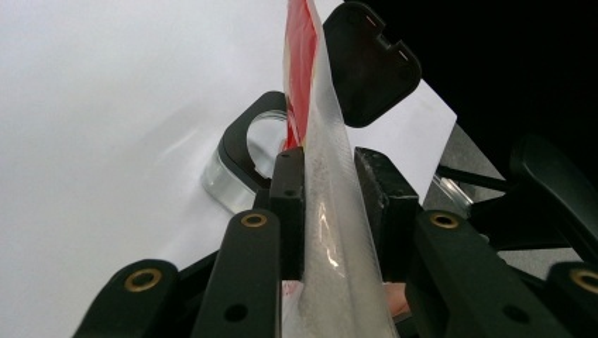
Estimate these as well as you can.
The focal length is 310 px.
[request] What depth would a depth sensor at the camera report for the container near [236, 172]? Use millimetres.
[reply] 205
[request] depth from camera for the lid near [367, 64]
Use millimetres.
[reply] 196
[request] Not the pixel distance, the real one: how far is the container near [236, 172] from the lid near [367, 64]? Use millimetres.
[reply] 111
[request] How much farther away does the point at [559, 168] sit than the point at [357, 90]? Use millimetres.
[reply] 158
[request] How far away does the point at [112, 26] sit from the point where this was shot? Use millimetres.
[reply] 272
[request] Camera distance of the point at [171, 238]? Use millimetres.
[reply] 241
